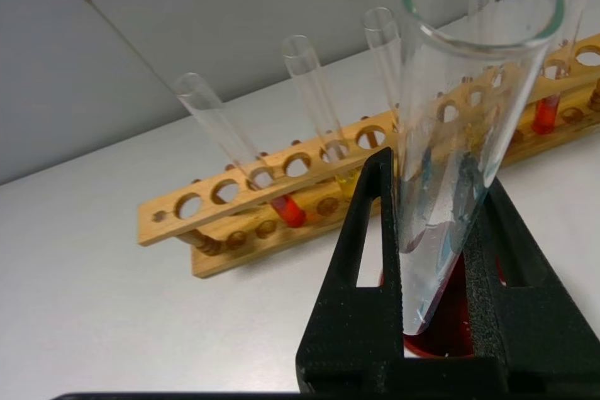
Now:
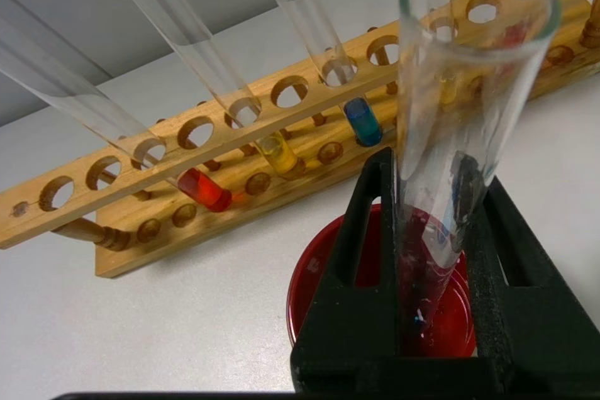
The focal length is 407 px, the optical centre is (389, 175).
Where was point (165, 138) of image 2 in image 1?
[273, 167]
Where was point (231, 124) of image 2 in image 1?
[323, 159]
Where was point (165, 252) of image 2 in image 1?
[249, 258]
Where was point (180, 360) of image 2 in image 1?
[263, 345]
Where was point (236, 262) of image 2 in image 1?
[308, 269]
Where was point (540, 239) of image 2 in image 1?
[556, 259]
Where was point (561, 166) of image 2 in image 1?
[572, 203]
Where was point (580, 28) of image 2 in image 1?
[588, 95]
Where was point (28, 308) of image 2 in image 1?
[132, 300]
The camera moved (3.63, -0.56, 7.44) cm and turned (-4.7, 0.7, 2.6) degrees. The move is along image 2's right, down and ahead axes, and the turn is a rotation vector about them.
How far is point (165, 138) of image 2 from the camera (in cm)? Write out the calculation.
Match in image 1: (273, 167)
Lens distortion: small
Without the rotation = (273, 167) rotated by (4.7, -0.7, -2.6) degrees = (266, 139)
Shift in x = 266 - 165 = 101 px
Pixels from centre = 266 - 389 = -123 px
Depth = (focal length · move right - pixels from centre · move ahead) / shift = (407 · 3.63 - (-123) · 7.44) / 101 = (1477.41 - (-915.12)) / 101 = 2392.53 / 101 = 23.7 cm
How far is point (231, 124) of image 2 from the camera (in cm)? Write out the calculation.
Match in image 1: (323, 159)
Lens distortion: small
Without the rotation = (323, 159) rotated by (4.7, -0.7, -2.6) degrees = (316, 128)
Shift in x = 316 - 231 = 85 px
Pixels from centre = 316 - 389 = -73 px
Depth = (focal length · move right - pixels from centre · move ahead) / shift = (407 · 3.63 - (-73) · 7.44) / 85 = (1477.41 - (-543.12)) / 85 = 2020.53 / 85 = 23.8 cm
